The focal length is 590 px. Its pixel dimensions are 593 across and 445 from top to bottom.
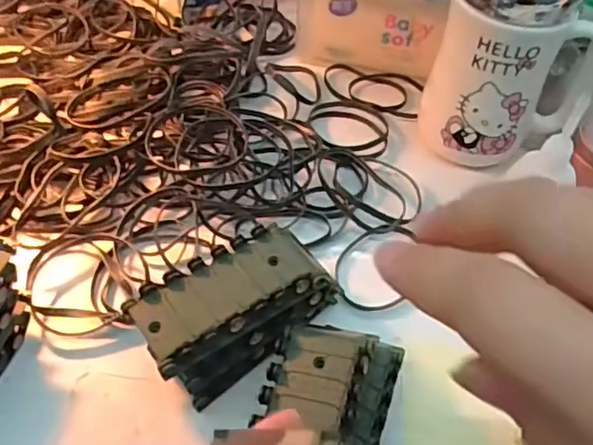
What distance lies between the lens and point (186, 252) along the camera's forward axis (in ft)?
1.15

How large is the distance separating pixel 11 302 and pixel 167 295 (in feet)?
0.27

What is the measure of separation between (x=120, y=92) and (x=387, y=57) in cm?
21.2

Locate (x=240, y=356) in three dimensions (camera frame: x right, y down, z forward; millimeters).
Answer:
(-28, 66, 294)

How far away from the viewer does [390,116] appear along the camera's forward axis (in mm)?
449

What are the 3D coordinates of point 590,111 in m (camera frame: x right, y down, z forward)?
(0.192, -0.073, 0.379)

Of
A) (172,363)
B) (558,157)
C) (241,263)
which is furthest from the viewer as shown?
(558,157)

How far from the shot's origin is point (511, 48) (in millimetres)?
344

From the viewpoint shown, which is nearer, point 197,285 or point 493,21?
point 197,285

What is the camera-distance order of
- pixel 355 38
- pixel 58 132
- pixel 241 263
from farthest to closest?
pixel 355 38 > pixel 58 132 > pixel 241 263

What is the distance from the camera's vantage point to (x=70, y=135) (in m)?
0.38

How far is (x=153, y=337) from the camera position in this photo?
0.27 meters

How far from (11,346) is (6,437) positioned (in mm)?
45

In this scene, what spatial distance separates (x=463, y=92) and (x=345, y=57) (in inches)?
5.47

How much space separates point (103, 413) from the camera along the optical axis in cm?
29.0

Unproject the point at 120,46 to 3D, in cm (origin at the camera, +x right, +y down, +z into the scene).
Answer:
(-13.8, -13.9, 45.9)

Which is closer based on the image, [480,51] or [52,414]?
[52,414]

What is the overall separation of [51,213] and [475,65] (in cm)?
27.5

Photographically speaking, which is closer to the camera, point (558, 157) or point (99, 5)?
point (558, 157)

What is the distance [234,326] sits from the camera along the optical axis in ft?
0.90

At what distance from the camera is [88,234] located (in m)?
0.34

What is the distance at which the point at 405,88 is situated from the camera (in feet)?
1.56

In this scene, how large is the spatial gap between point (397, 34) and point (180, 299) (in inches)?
11.38
